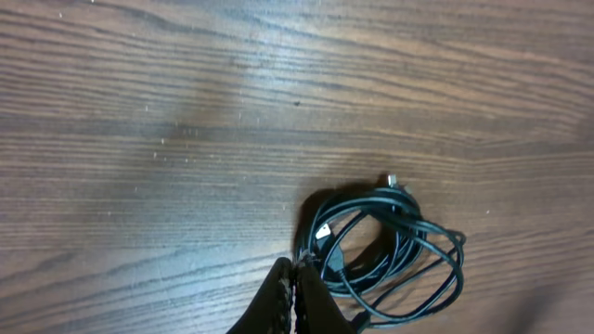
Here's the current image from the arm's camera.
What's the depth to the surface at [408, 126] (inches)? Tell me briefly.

9.4 in.

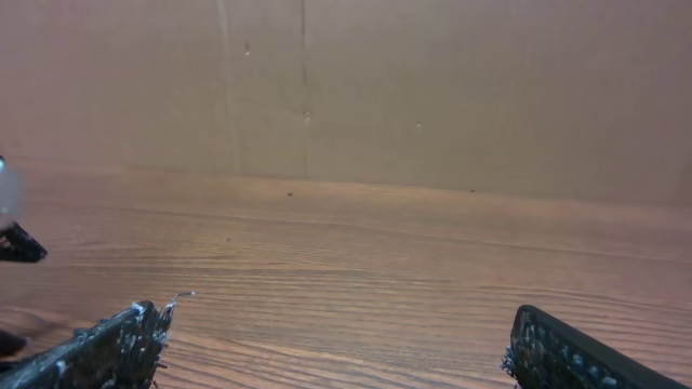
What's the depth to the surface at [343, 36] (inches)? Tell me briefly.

21.9 in.

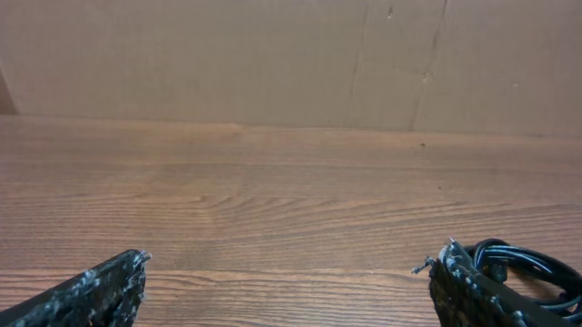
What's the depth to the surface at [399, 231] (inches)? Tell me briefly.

14.2 in.

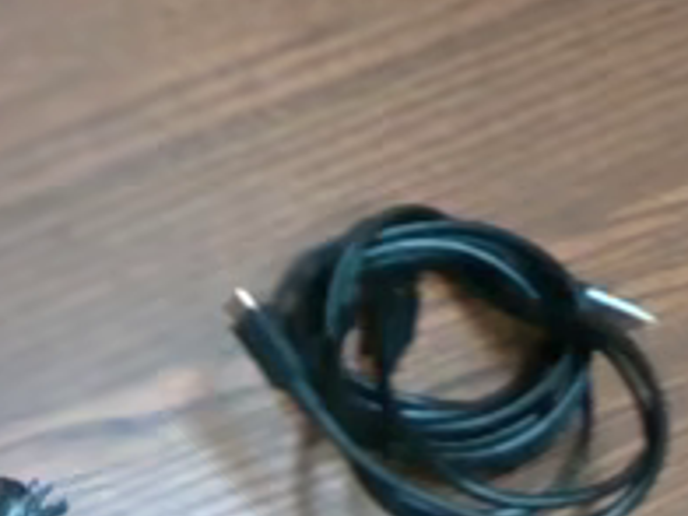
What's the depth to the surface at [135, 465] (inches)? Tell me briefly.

14.5 in.

